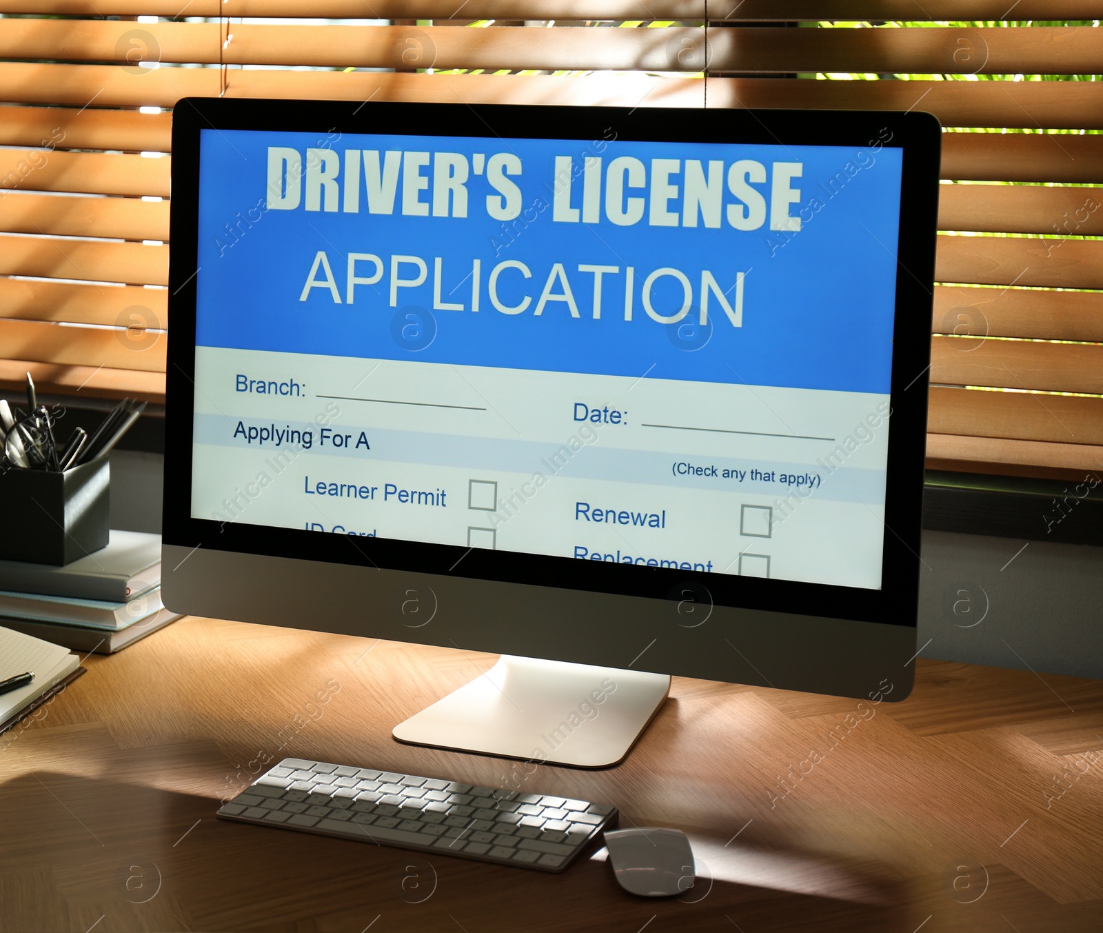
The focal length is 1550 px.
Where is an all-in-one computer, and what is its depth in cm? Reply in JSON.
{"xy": [555, 397], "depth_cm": 124.8}
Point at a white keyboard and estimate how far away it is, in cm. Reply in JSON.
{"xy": [422, 814], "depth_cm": 114.6}
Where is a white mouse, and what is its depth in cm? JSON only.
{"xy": [651, 861], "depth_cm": 109.0}
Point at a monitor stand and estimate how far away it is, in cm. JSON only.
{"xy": [543, 712], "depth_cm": 132.9}
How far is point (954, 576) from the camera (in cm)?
155.4
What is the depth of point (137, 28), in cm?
171.5
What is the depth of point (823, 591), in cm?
120.4
